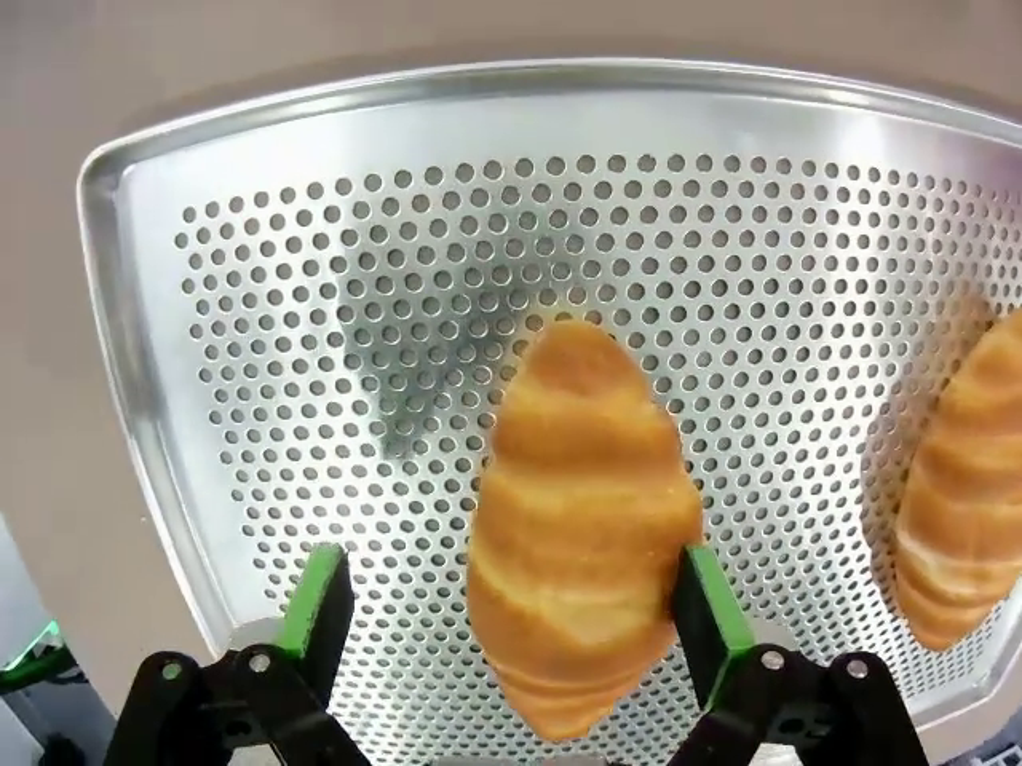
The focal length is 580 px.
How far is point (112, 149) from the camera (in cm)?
12.9
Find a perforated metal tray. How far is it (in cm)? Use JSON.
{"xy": [328, 264], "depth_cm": 15.2}
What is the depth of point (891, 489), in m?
0.181
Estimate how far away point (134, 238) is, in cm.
14.6
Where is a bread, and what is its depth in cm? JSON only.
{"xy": [586, 514], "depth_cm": 13.2}
